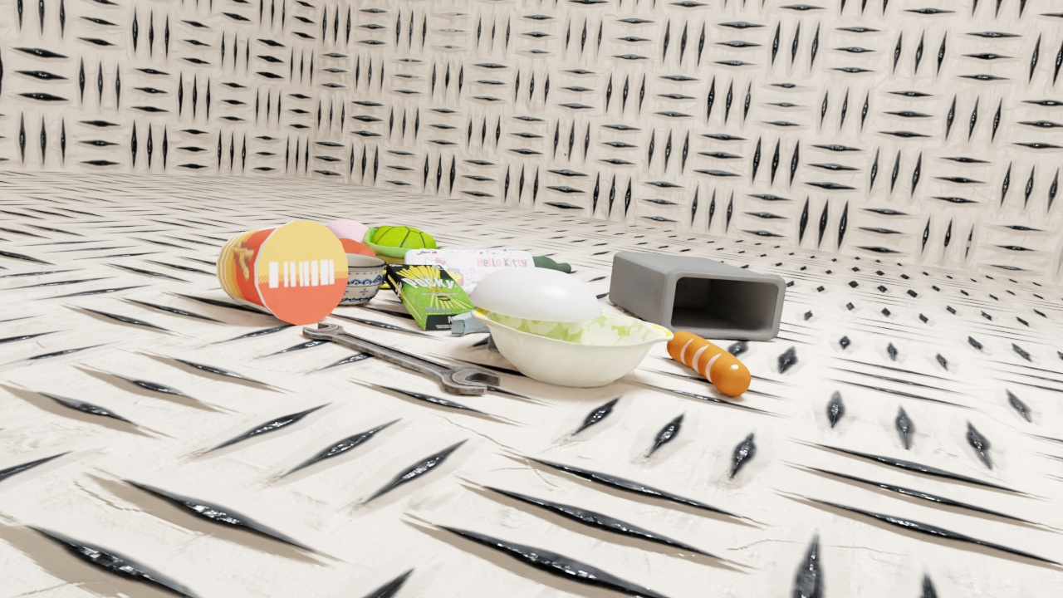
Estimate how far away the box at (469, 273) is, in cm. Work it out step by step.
Edges: (404, 263), (533, 263)
Physical size parallel to the image plane ≈ 19.4 cm
Size in the image = 533 - 404 = 129 px
Focal length ≈ 760 px
Depth = focal length · physical size / size in the image = 760 · 19.4 / 129 = 114.3 cm
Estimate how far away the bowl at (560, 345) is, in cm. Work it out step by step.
Edges: (490, 335), (673, 336)
Physical size parallel to the image plane ≈ 19.9 cm
Size in the image = √((673 - 490)² + (336 - 335)²) = 183 px
Depth = focal length · physical size / size in the image = 760 · 19.9 / 183 = 82.6 cm
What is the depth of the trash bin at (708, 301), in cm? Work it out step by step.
Edges: (611, 277), (781, 314)
Physical size parallel to the image plane ≈ 27.0 cm
Size in the image = √((781 - 611)² + (314 - 277)²) = 174 px
Depth = focal length · physical size / size in the image = 760 · 27.0 / 174 = 117.9 cm
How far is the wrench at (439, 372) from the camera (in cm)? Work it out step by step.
Edges: (303, 328), (495, 387)
Physical size parallel to the image plane ≈ 21.4 cm
Size in the image = √((495 - 303)² + (387 - 328)²) = 201 px
Depth = focal length · physical size / size in the image = 760 · 21.4 / 201 = 80.9 cm
